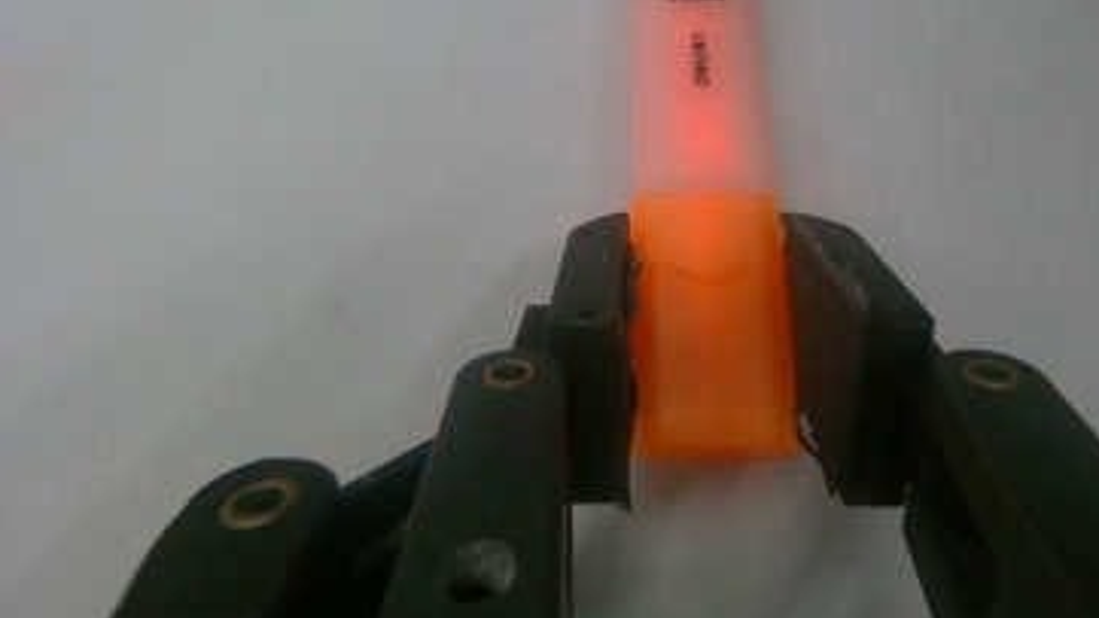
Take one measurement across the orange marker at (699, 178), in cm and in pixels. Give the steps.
Real size: about 2.0 cm
Edge pixels: (635, 180), (772, 176)
Apparent size = sqrt((772 - 635)^2 + (180 - 176)^2) = 137 px
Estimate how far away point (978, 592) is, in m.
0.065
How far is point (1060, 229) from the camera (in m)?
0.117
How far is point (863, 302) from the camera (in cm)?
7.2
